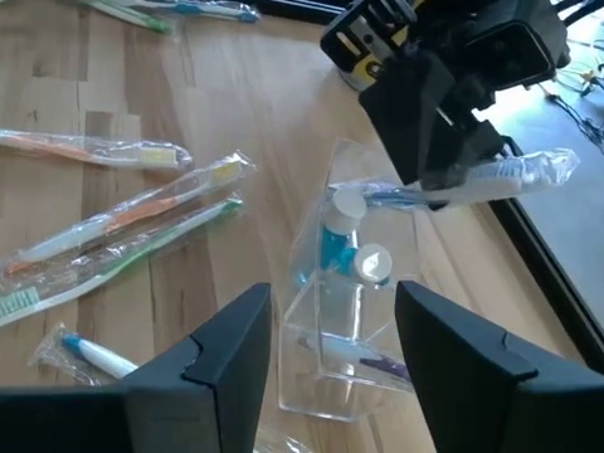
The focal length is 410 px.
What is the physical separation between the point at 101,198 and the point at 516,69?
0.299 m

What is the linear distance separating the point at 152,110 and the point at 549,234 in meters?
2.026

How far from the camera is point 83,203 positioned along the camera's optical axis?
29.7cm

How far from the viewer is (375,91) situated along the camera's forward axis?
266 millimetres

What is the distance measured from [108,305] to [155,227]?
0.066 metres

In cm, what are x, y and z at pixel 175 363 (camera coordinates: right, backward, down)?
(-2.0, -6.3, 2.1)

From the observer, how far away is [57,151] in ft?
1.022

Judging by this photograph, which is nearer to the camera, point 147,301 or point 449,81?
point 449,81

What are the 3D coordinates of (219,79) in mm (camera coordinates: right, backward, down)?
(-88, -432, -156)

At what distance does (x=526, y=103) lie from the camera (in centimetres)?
262.1

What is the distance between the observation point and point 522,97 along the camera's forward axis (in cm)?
267.0

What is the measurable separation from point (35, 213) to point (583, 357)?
1.525ft

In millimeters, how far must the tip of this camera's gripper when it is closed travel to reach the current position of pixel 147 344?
189

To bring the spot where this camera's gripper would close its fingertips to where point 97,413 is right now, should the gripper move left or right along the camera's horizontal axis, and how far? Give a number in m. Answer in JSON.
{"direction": "left", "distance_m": 0.028}

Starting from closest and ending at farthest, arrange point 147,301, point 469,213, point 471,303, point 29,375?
1. point 29,375
2. point 147,301
3. point 471,303
4. point 469,213

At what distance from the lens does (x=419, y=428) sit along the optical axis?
0.280 m

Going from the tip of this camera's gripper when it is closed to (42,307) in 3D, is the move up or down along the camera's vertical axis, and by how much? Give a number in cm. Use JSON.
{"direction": "down", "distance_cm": 3.0}

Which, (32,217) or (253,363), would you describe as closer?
(253,363)

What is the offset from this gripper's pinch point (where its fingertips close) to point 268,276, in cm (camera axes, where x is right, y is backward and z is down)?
(-3.6, -20.3, 2.0)

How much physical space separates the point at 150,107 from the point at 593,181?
268.5 cm

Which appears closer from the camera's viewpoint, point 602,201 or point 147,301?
point 147,301

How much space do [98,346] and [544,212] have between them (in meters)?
2.211

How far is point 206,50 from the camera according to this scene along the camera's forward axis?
0.454 m

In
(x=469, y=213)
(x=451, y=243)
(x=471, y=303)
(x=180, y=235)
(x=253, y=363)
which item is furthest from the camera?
(x=469, y=213)

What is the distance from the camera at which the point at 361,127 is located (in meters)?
0.463

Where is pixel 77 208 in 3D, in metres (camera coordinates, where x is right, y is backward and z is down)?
(-0.163, -0.293, -0.013)

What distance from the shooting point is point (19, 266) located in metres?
0.254
